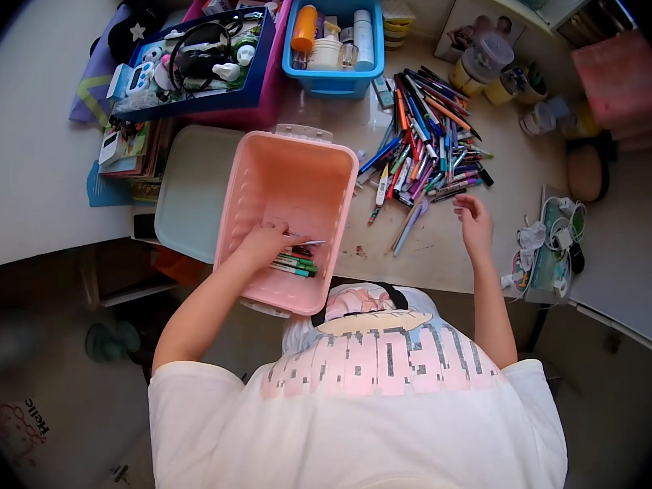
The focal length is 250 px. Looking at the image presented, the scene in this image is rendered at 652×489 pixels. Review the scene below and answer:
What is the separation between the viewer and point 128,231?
63.1cm

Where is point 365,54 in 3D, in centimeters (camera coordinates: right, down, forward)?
(8.0, -39.0, 40.0)

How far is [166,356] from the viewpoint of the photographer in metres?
0.28

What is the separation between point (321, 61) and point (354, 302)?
18.81 inches

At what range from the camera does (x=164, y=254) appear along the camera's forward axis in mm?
1064

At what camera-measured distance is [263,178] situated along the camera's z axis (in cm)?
56.2

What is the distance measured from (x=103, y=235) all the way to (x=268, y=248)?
659 millimetres

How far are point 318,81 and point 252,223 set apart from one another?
32.7cm

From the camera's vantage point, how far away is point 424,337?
0.26m

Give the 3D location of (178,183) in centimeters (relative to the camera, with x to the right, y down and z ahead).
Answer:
(-35.6, -14.9, 51.8)

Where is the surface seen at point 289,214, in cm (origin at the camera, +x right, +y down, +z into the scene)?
(-8.6, -7.1, 59.1)

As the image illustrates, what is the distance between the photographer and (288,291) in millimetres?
487

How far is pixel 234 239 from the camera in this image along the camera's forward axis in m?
0.47

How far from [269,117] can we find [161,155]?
11.77 inches

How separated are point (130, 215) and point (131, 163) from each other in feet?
0.90

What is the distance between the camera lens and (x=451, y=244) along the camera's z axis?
0.58 m

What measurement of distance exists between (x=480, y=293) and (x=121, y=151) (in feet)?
2.69

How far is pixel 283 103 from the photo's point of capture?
56.1 cm
